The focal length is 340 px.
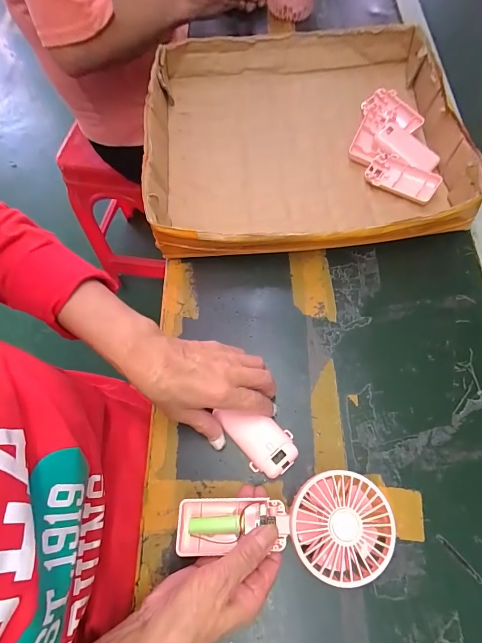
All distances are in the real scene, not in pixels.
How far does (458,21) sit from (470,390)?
93.2cm

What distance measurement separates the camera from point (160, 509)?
1.019 feet

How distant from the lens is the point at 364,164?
489 mm

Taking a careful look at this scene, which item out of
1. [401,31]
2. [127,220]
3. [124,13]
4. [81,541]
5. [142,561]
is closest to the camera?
[81,541]

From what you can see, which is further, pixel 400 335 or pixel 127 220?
pixel 127 220

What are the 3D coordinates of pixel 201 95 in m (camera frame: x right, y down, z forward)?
(-0.056, -0.340, 0.577)

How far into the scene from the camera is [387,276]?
0.419 meters

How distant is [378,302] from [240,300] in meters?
0.168

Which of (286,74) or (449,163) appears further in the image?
(286,74)

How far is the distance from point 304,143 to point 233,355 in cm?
36.8

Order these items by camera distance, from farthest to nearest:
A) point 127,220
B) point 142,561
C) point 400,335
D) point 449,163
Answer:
point 127,220 → point 449,163 → point 400,335 → point 142,561

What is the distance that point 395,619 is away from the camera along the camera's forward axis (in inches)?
10.08

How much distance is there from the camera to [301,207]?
0.502 metres

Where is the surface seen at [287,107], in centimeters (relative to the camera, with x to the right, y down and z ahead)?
(7.8, -31.7, 55.6)

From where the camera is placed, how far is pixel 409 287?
0.408 meters

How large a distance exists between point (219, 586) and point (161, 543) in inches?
3.83

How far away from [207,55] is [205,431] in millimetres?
561

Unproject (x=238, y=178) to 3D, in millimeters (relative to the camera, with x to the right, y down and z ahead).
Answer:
(2, -195, 513)

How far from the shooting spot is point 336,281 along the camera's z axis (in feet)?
1.388

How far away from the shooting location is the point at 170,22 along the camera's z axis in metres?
0.634

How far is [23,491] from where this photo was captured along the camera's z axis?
188 millimetres

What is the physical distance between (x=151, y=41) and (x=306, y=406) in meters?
0.625

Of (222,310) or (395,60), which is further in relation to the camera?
(395,60)
